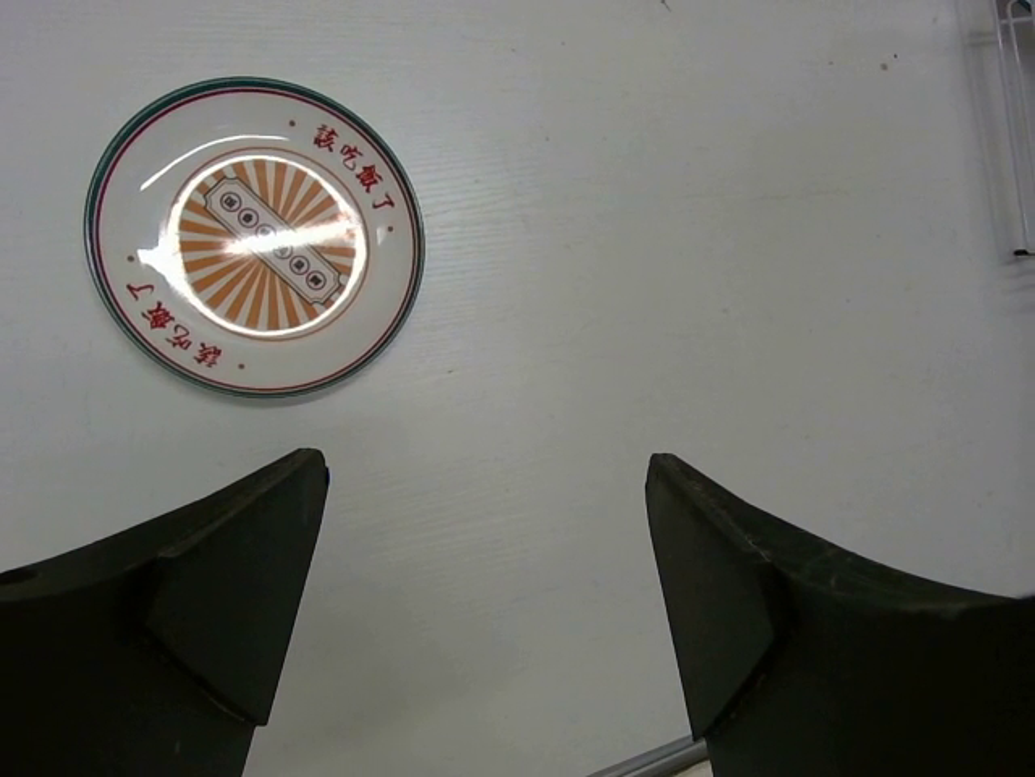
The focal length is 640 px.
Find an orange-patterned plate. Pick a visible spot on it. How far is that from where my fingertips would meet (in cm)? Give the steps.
Where the fingertips would meet: at (482, 466), depth ~ 14.9 cm
Orange-patterned plate: at (256, 233), depth ~ 36.5 cm
Ahead = object depth - fingertip depth = 36.5 - 14.9 = 21.6 cm
Right of the fingertips ~ -13.9 cm
Down from the fingertips ~ -11.0 cm
Straight-line distance = sqrt(ahead**2 + right**2 + down**2) = sqrt(21.6**2 + (-13.9)**2 + (-11.0)**2) = 27.9 cm
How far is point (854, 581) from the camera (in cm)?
7.3
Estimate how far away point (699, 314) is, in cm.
46.1
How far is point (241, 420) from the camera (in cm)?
36.7
